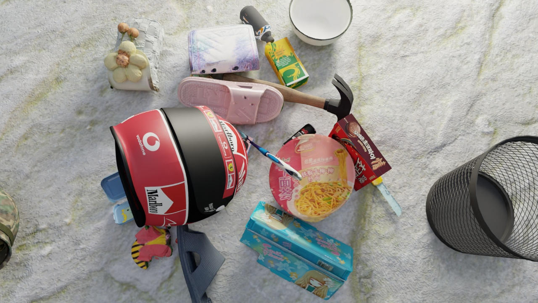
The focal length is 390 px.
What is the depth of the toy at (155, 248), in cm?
80.6
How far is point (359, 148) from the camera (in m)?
0.800
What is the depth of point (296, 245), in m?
0.763
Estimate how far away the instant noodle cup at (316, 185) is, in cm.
82.2
